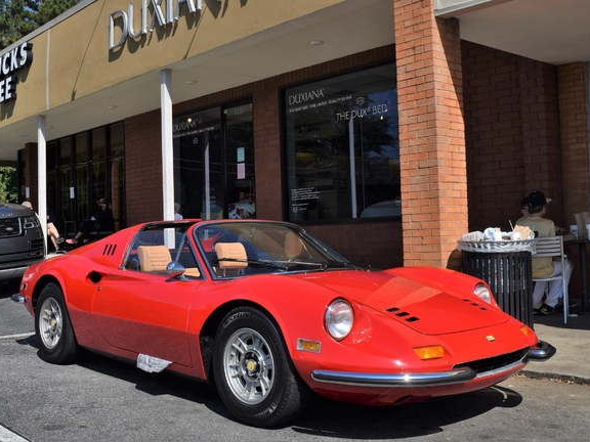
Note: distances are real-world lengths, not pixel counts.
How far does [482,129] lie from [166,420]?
6365 millimetres

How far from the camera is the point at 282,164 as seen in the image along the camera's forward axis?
1112 cm

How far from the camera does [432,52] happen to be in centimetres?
654

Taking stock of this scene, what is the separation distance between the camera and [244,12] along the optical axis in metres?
8.54

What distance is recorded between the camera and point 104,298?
492 centimetres

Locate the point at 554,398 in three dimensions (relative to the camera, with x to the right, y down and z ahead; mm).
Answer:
(1793, 1227, 4400)

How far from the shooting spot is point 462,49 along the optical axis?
8.92 meters

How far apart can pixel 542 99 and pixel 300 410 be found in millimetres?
6250

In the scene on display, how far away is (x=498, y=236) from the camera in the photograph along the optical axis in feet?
19.5

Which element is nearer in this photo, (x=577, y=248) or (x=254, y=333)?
(x=254, y=333)

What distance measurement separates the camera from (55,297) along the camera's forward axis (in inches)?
217

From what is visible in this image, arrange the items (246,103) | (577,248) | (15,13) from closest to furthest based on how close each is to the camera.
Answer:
(577,248), (246,103), (15,13)

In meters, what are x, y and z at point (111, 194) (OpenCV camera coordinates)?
(-4.58, -0.65, 15.75)

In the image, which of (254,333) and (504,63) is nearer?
(254,333)

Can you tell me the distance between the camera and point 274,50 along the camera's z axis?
9.33 meters

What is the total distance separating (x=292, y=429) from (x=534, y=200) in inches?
195

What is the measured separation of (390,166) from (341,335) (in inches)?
252

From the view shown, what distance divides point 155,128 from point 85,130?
12.2 ft

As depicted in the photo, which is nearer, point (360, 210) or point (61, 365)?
point (61, 365)

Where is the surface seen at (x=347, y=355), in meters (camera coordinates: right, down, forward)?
(0.28, 0.72, 3.38)

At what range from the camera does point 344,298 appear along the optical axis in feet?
11.7

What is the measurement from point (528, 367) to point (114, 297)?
130 inches

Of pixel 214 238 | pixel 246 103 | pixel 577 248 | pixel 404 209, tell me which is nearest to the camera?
pixel 214 238
